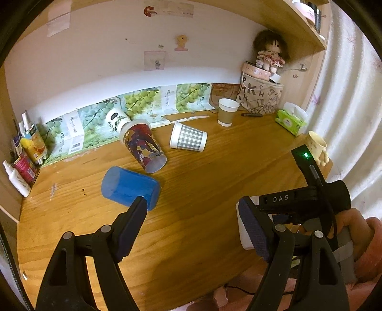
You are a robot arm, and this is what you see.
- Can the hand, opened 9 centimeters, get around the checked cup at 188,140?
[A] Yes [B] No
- A
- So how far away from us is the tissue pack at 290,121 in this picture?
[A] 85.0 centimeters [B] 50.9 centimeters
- B
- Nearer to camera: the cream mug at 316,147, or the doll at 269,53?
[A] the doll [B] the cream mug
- B
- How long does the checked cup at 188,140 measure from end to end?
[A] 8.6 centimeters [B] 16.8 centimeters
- A
